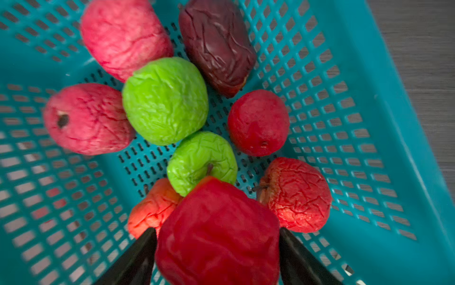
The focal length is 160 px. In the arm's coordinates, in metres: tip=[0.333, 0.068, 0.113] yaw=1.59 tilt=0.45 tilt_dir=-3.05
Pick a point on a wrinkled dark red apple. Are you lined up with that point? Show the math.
Wrinkled dark red apple: pixel (219, 234)
Going straight down, the gripper lands at: (222, 234)
Gap right in the picture ≈ -0.001 m
Gap up in the picture ≈ 0.013 m
Picture right, in the arm's axes = (cos(yaw), sin(yaw)) = (cos(1.59), sin(1.59)) = (-0.019, 1.000)
Picture up, in the arm's axes = (-sin(yaw), cos(yaw)) = (-1.000, -0.019)
Move = gap right * picture right + gap up * picture up = -0.001 * (-0.019, 1.000) + 0.013 * (-1.000, -0.019) = (-0.013, -0.001) m
Target = tip + move = (0.333, 0.068) + (-0.013, -0.001) = (0.320, 0.067) m
Distance to move = sqrt((-0.013)^2 + (-0.001)^2) = 0.013 m
Lined up (within 0.02 m)? 0.013 < 0.02, so yes
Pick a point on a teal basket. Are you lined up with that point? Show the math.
Teal basket: pixel (356, 98)
Going straight down, the gripper lands at: (222, 234)
Gap right in the picture ≈ 0.080 m
Gap up in the picture ≈ 0.075 m
Picture right, in the arm's axes = (cos(yaw), sin(yaw)) = (cos(1.59), sin(1.59)) = (-0.019, 1.000)
Picture up, in the arm's axes = (-sin(yaw), cos(yaw)) = (-1.000, -0.019)
Move = gap right * picture right + gap up * picture up = 0.080 * (-0.019, 1.000) + 0.075 * (-1.000, -0.019) = (-0.077, 0.079) m
Target = tip + move = (0.333, 0.068) + (-0.077, 0.079) = (0.256, 0.147) m
Distance to move = sqrt((-0.077)^2 + 0.079^2) = 0.110 m
Lined up (within 0.02 m)? 0.110 >= 0.02, so no
